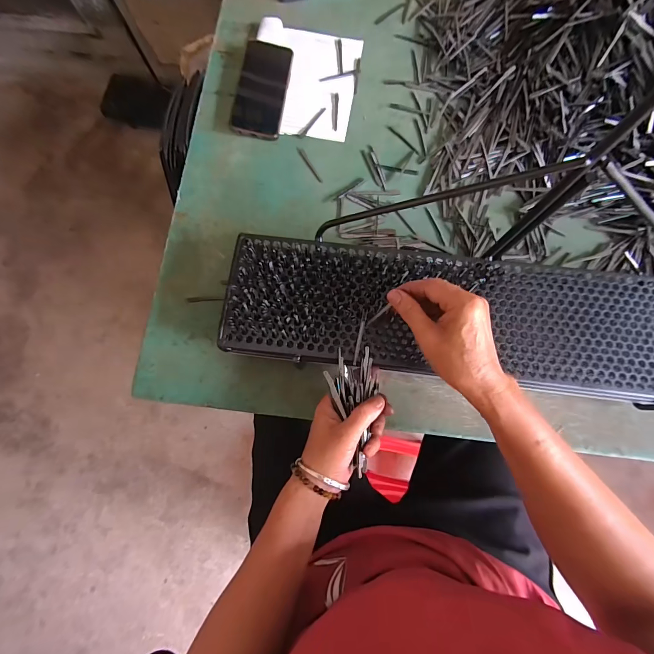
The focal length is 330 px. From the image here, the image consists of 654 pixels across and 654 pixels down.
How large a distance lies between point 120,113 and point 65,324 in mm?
824

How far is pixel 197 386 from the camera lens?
437 mm

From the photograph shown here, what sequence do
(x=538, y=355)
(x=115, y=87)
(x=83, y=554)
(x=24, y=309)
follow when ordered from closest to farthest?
(x=538, y=355)
(x=83, y=554)
(x=24, y=309)
(x=115, y=87)

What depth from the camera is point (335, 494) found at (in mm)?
340

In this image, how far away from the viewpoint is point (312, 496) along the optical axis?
1.090 ft

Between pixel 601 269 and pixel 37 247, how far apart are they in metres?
1.567

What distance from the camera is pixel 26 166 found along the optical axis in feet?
3.877

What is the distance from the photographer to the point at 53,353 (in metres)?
1.036

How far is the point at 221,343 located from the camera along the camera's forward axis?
37.9cm

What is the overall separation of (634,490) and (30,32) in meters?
2.414

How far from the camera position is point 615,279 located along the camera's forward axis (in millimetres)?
396

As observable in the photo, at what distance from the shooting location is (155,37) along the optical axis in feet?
3.602

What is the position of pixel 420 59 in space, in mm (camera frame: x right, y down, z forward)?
(155, -444, 553)

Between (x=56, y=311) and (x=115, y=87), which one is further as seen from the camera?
(x=115, y=87)

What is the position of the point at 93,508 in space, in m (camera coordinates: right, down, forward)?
(-0.688, 0.535, 0.981)

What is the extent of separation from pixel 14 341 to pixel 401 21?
1426mm

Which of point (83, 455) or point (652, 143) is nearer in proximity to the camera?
point (652, 143)

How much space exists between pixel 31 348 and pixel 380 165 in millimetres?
1187

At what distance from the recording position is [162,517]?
0.964 meters

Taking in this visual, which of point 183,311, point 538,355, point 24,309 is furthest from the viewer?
point 24,309

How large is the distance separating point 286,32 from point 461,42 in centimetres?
28.8

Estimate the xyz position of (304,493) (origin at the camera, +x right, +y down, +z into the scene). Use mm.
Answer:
(-22, 163, 327)

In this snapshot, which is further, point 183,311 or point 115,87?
point 115,87
